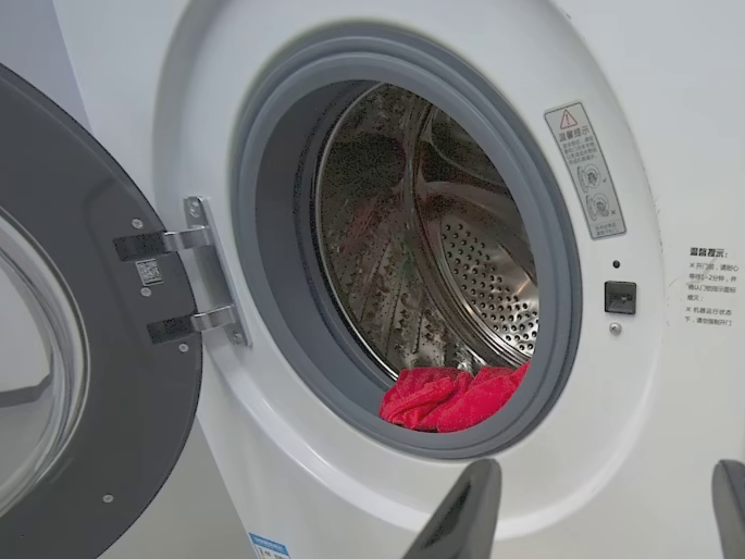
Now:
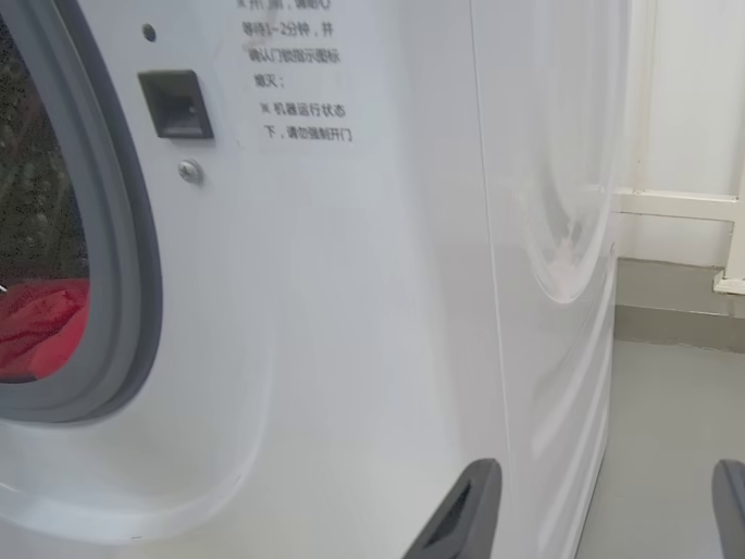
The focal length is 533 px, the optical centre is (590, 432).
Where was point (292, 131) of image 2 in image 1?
[699, 319]
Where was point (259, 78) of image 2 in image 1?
[690, 296]
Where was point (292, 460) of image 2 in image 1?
[626, 489]
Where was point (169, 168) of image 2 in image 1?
[603, 326]
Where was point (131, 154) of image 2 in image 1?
[578, 317]
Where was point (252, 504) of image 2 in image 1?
[585, 516]
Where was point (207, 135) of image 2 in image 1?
[632, 312]
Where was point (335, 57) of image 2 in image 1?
[733, 290]
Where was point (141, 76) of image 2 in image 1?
[606, 283]
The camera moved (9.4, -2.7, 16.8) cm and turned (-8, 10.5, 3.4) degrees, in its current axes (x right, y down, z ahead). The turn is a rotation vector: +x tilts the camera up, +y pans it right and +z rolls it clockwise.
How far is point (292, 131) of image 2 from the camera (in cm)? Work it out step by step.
Match in image 1: (699, 319)
Lens distortion: small
Corrected for the turn = (699, 319) rotated by (8, -10.5, -3.4) degrees = (593, 238)
Shift in x = 593 - 292 = 301 px
Pixels from centre = 593 - 590 = 3 px
Depth = (focal length × move right - pixels from centre × move ahead) / shift = (533 × 9.4 - 3 × 16.8) / 301 = (5010.2 - 50.4) / 301 = 4959.8 / 301 = 16.5 cm
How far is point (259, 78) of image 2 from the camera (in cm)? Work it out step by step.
Match in image 1: (690, 296)
Lens distortion: too large to triangulate
Estimated depth ≈ 15.4 cm
